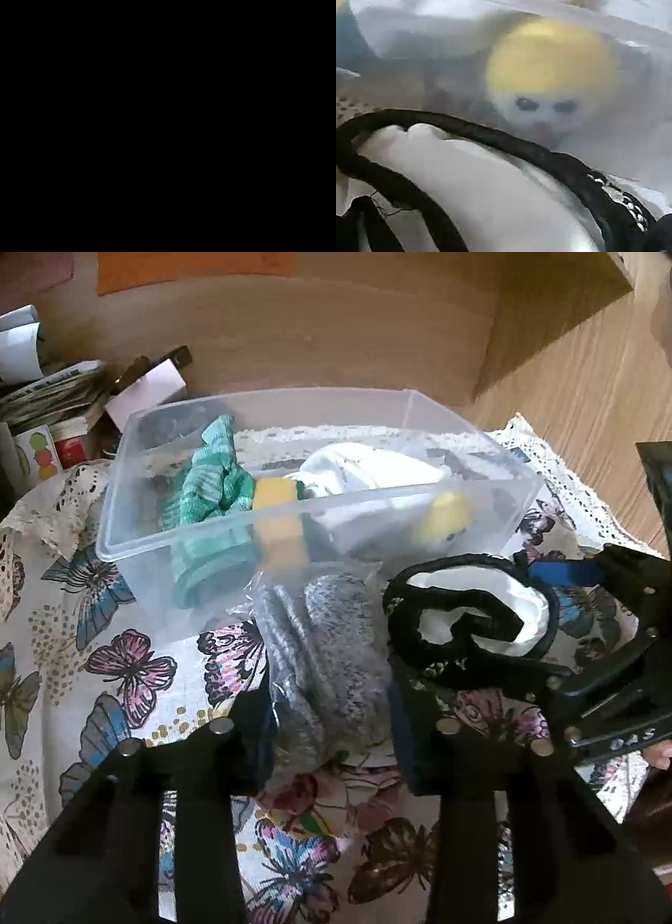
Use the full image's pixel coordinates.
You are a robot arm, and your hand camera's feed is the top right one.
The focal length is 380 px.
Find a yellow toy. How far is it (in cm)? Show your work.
Location: (550, 65)
Endpoints: (485, 63), (619, 89)
Apparent size = sqrt((619 - 485)^2 + (89 - 63)^2) = 136 px
Physical size: about 4.2 cm
Depth = focal length * physical size / apparent size = 380 * 4.2 / 136 = 11.7 cm
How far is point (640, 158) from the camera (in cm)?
12.8
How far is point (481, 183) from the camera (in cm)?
12.0
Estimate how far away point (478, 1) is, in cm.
9.7
